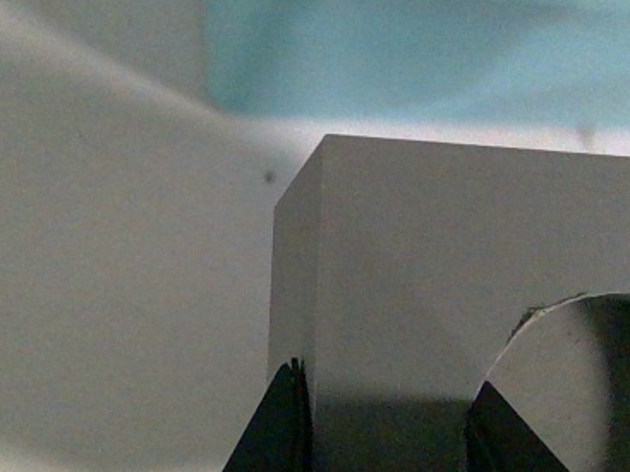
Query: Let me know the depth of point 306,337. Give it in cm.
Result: 9.3 cm
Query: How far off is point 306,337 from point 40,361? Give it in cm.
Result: 12.5 cm
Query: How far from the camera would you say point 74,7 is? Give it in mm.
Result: 213 mm
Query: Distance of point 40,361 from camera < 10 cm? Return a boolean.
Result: false
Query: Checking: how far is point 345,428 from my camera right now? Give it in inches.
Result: 3.3 in
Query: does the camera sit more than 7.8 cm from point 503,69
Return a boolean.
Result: true
